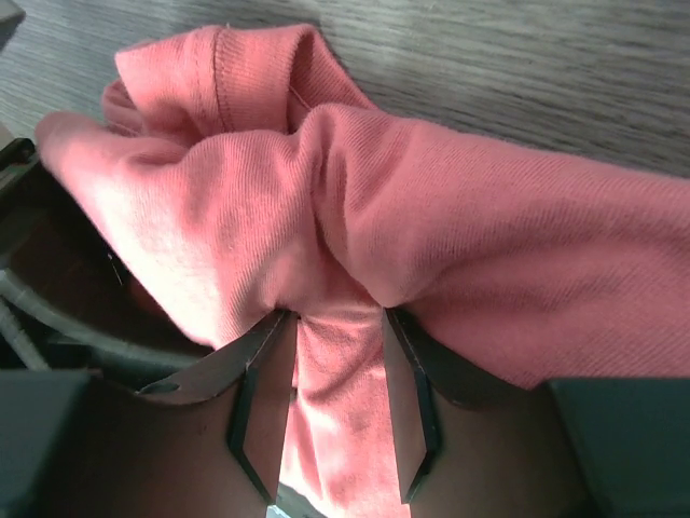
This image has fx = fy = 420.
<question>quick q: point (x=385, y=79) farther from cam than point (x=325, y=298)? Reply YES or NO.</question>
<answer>NO.</answer>
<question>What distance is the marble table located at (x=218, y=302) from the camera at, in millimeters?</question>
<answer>Not found.</answer>
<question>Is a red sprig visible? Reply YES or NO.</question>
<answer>NO.</answer>
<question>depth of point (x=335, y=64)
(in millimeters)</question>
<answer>109</answer>
